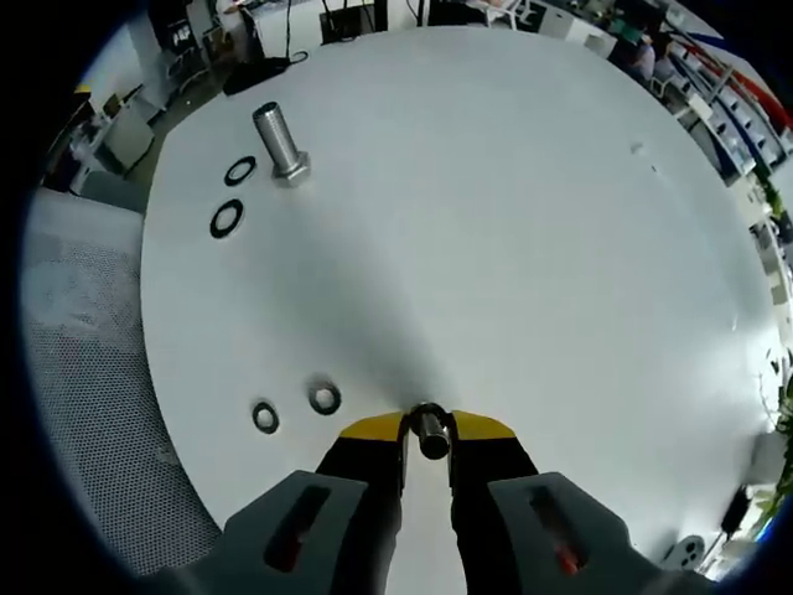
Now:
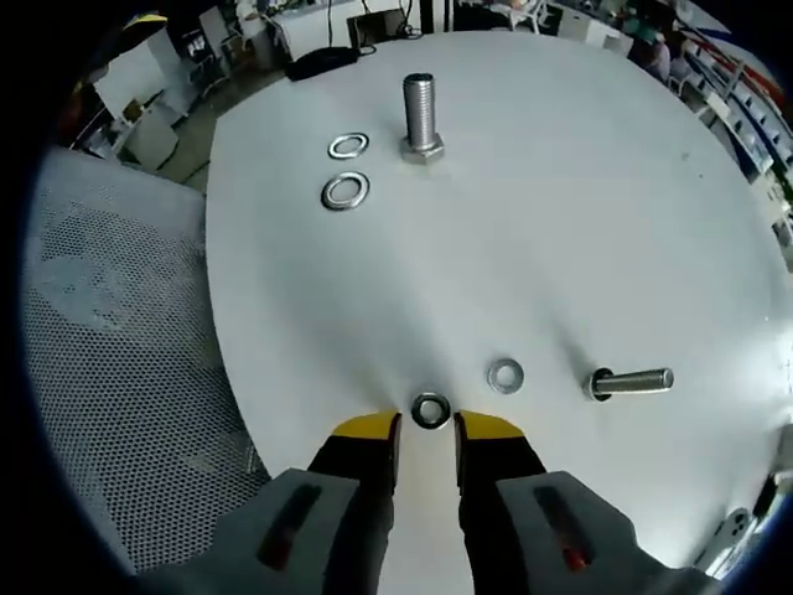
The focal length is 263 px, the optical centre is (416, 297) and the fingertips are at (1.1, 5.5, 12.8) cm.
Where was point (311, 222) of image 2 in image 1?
[203, 247]
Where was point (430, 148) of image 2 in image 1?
[293, 169]
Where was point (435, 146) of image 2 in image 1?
[298, 167]
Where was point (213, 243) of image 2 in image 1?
[144, 262]
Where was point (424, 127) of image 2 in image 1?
[284, 151]
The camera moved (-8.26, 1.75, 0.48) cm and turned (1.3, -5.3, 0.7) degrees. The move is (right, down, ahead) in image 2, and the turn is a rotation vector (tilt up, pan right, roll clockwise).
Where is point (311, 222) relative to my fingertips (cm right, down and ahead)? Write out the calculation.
In image 1: (203, 247)
Lens distortion: too large to triangulate
Estimated depth ≈ 16.3 cm
Right of the camera ≈ -7.1 cm
Down from the camera ≈ -5.1 cm
From the fingertips = (right, down, depth) − fingertips = (-7.1, -5.1, 16.3) − (1.1, 5.5, 12.8) = (-8.2, -10.6, 3.5) cm
If I closed now, would that point be between the fingertips? no
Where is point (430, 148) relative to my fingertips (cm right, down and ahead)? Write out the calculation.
In image 1: (293, 169)
Lens distortion: too large to triangulate
Estimated depth ≈ 16.3 cm
Right of the camera ≈ 1.0 cm
Down from the camera ≈ -10.5 cm
From the fingertips = (right, down, depth) − fingertips = (1.0, -10.5, 16.3) − (1.1, 5.5, 12.8) = (-0.1, -16.0, 3.5) cm
If I closed now, would that point be between the fingertips? no
